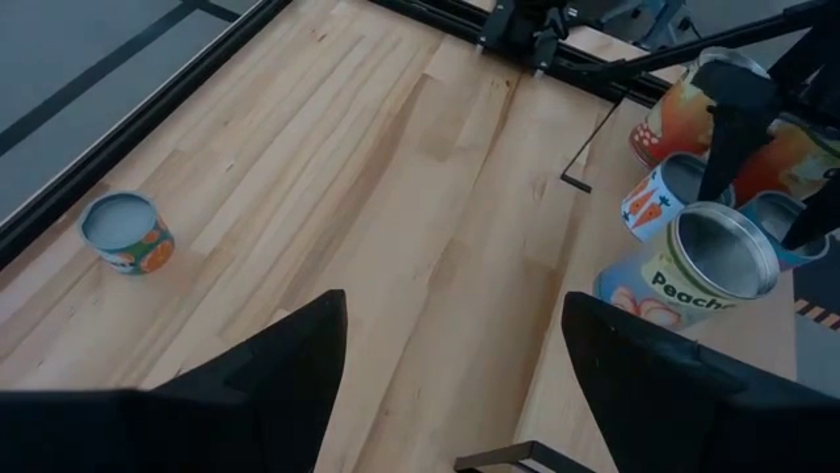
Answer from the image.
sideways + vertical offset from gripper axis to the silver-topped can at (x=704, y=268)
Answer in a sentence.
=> Aligning the claw with the silver-topped can at (x=704, y=268) in the gripper's own frame takes 6 inches to the right and 2 inches down.
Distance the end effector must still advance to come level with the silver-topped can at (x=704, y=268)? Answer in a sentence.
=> Moving straight along its axis, the tool tip reaches the level of the silver-topped can at (x=704, y=268) after 6 inches.
